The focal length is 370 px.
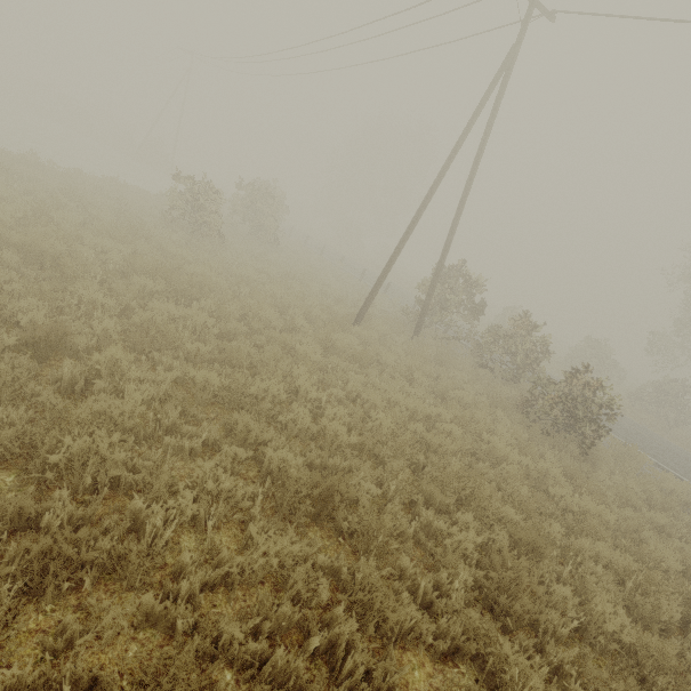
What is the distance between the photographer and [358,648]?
3172 millimetres

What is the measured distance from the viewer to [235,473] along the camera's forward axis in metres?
4.73

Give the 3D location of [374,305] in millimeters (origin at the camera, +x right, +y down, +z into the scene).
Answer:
(1402, -1955, 17755)

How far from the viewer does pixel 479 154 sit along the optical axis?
12910 mm

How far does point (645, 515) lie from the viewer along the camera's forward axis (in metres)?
8.15

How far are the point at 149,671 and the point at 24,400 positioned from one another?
144 inches

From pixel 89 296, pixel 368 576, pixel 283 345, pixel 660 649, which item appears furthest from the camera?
pixel 283 345

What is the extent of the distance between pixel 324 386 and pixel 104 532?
16.5 feet

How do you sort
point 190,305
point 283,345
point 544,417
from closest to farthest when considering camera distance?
1. point 283,345
2. point 190,305
3. point 544,417

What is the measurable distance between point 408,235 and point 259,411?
30.9 feet

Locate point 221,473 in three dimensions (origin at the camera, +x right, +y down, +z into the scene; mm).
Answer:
(-1404, 1444, 4162)

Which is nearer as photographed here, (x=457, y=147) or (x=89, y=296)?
(x=89, y=296)

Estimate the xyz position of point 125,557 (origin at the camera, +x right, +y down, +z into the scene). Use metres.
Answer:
(-2.02, 1.95, 3.39)

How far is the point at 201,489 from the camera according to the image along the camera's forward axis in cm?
413

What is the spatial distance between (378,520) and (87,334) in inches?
205

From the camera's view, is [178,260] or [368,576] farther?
[178,260]

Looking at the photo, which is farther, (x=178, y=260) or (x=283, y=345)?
(x=178, y=260)

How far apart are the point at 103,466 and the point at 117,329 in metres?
3.16

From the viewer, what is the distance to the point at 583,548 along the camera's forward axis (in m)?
6.23

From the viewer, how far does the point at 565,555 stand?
20.3ft
